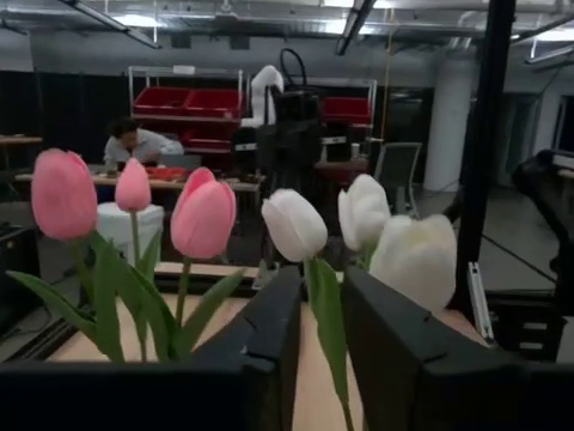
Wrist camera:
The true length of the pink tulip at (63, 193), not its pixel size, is 49 millimeters.
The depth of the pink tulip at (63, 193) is 204 millimeters.
